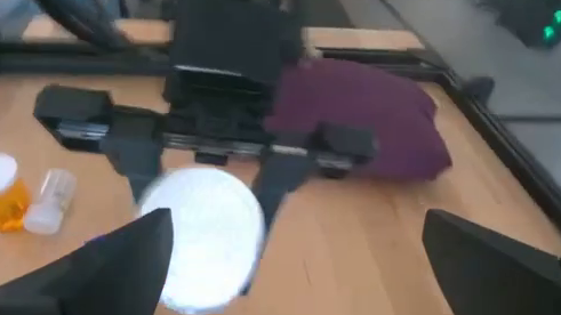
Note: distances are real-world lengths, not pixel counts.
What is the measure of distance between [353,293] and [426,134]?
8.46 inches

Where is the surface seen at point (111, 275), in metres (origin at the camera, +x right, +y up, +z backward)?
(-0.034, -0.024, -0.072)

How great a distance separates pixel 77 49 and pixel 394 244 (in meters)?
0.519

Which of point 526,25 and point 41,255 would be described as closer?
point 41,255

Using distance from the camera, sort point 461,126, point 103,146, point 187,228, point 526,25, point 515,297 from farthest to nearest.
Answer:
point 526,25, point 461,126, point 103,146, point 187,228, point 515,297

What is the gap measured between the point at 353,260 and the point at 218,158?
217 millimetres

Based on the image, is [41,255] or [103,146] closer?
[103,146]

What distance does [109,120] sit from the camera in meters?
0.184

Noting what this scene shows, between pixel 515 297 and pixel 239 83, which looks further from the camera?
pixel 239 83

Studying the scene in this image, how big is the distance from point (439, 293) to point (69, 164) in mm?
419

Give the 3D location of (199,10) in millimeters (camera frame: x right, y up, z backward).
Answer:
(-34, 61, -154)

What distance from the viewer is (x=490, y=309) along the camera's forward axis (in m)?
0.082

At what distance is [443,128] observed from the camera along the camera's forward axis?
0.572m

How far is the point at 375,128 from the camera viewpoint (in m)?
0.446

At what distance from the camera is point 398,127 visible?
0.448m

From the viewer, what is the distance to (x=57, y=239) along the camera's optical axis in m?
0.340

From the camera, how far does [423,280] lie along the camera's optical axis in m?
0.372

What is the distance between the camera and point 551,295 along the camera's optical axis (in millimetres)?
68

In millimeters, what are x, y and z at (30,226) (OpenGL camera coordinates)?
(-234, -65, -329)

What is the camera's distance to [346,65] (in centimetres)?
51.4

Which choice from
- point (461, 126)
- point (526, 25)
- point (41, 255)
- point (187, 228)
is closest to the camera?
point (187, 228)

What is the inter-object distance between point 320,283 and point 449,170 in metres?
0.262

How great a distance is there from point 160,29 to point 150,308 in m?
0.647
